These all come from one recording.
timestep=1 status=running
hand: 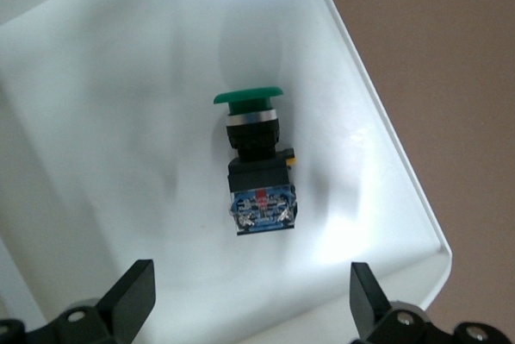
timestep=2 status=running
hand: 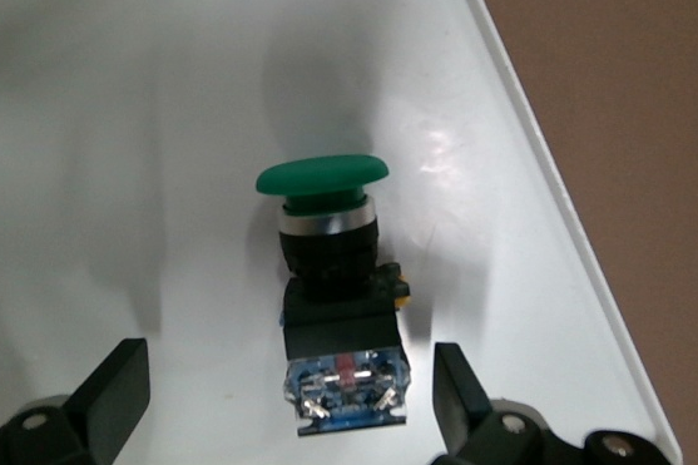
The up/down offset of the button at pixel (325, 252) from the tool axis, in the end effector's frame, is 0.041 meters up.
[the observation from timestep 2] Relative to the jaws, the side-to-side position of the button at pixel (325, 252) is 0.010 meters to the right.
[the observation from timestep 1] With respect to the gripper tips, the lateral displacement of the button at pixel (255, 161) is 0.001 meters to the left.
